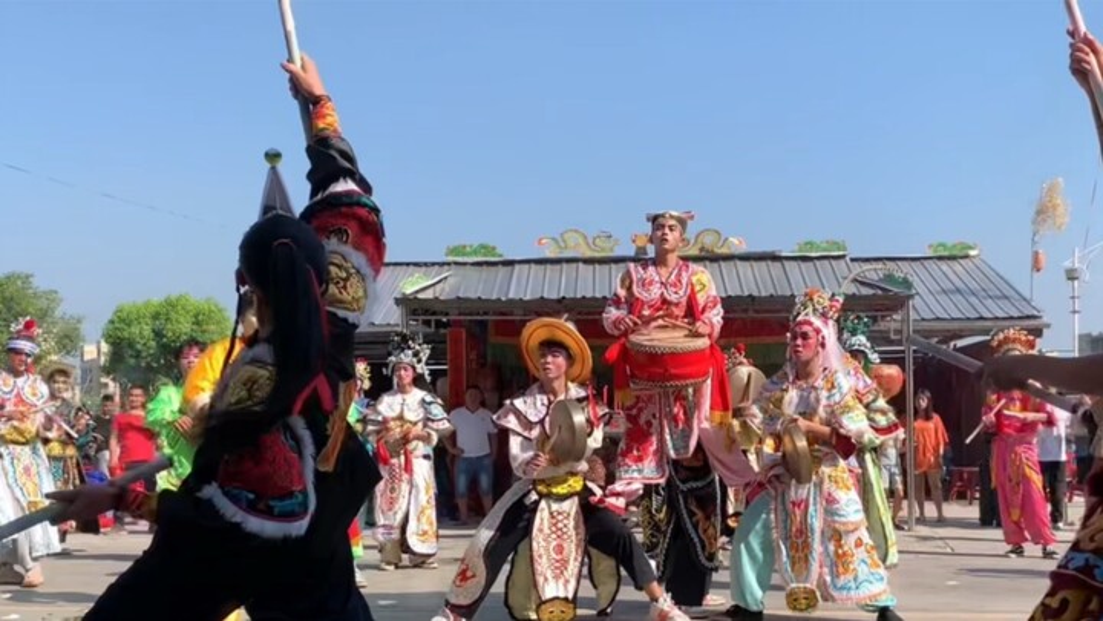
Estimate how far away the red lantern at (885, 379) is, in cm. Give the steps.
Opposite edges: (887, 363), (887, 399)
Actual span ≈ 25.6 cm
Apparent span = 399 - 363 = 36 px
Focal length ≈ 1240 px
Distance = focal length × actual span / apparent span = 1240 × 25.6 / 36 = 881.8 cm
